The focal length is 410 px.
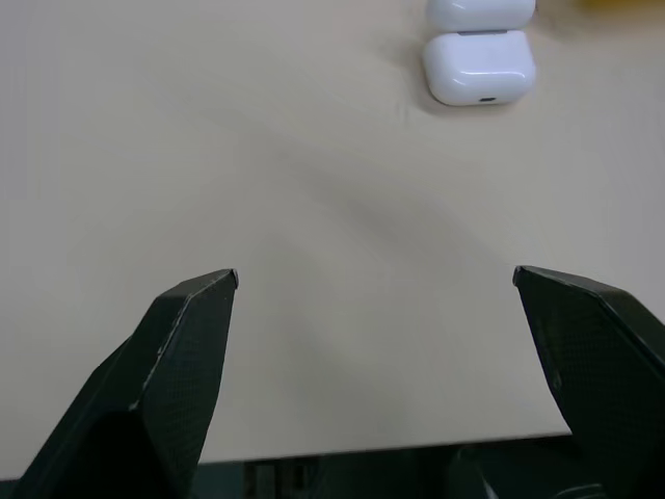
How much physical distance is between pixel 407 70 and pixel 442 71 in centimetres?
2.9

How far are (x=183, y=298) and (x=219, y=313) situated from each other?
19 millimetres

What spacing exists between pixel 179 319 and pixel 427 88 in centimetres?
18.0

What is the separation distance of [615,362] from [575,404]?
0.01 metres

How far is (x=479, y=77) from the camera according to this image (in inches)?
7.09

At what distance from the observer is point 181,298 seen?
0.07 m

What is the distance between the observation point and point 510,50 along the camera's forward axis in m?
0.18

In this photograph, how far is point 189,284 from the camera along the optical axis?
8.4 centimetres

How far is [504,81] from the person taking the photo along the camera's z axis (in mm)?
180

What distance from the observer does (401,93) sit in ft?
0.66

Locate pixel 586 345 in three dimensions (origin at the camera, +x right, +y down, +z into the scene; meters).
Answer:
(0.046, 0.017, 0.072)

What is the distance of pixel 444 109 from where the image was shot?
20.0 cm

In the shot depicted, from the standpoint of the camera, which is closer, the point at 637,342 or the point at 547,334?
the point at 637,342

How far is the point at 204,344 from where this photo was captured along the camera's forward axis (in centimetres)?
7.7

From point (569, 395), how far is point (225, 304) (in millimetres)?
74

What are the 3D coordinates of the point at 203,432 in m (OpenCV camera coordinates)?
(-0.023, 0.034, 0.075)

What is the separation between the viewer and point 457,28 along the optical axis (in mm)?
181

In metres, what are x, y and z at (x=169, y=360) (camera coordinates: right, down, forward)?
(-0.025, 0.017, 0.063)
